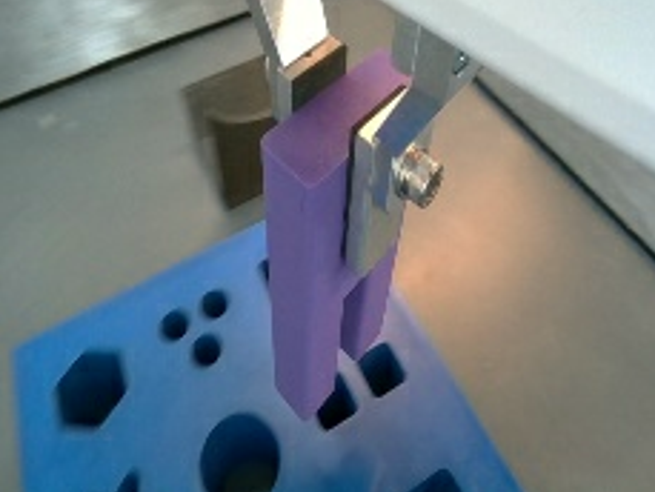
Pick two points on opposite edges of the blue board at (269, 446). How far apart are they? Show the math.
Real span ≈ 25.2 cm
Edges: (22, 450), (491, 444)
Span in the image = √((491 - 22)² + (450 - 444)²) = 469 px
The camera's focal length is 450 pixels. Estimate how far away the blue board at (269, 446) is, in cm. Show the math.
Depth = focal length · real span / span in the image = 450 · 25.2 / 469 = 24.2 cm
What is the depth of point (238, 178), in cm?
38.1
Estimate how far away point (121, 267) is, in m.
0.367
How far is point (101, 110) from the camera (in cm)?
47.0
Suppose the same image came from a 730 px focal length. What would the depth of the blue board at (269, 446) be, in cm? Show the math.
Depth = focal length · real span / span in the image = 730 · 25.2 / 469 = 39.2 cm
